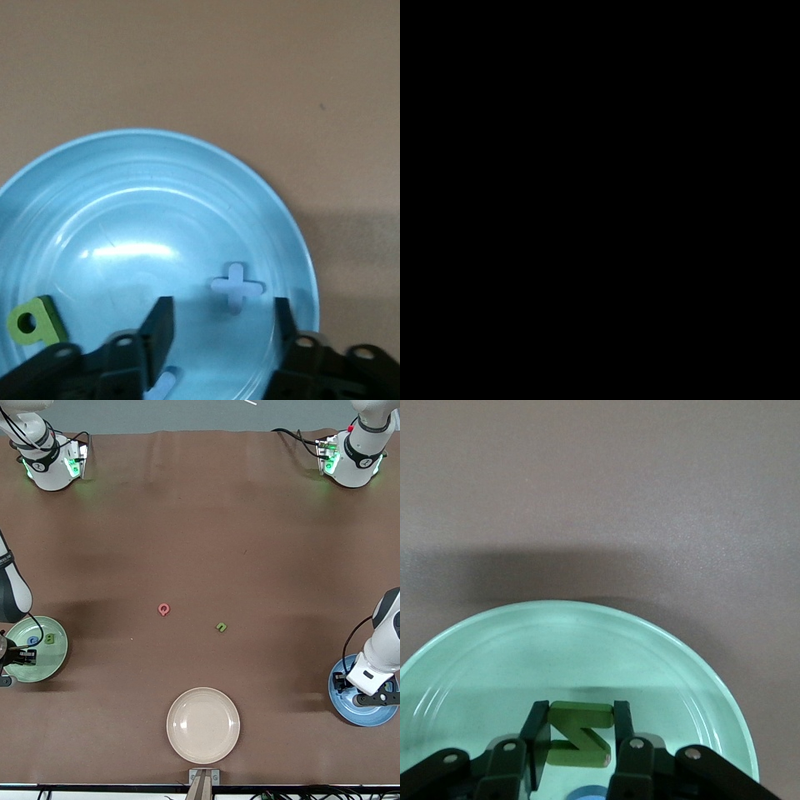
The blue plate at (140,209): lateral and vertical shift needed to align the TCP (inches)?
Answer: 2.1 inches left and 2.2 inches up
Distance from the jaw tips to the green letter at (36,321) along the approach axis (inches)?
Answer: 1.0 inches
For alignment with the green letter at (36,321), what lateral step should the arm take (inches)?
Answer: 4.5 inches left
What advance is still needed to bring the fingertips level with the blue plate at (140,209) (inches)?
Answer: 1.5 inches
